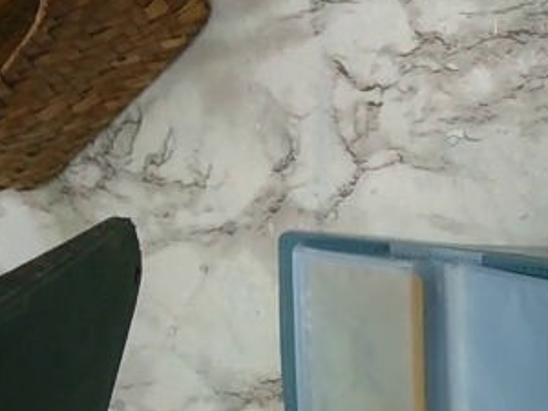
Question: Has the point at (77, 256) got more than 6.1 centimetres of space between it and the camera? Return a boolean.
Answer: true

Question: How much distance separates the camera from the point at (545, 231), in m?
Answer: 0.240

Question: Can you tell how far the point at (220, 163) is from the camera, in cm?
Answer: 34.4

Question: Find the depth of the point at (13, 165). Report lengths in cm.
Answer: 39.4

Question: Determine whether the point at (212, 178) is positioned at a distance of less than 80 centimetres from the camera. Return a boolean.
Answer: true

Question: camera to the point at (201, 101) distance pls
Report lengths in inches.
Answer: 13.7

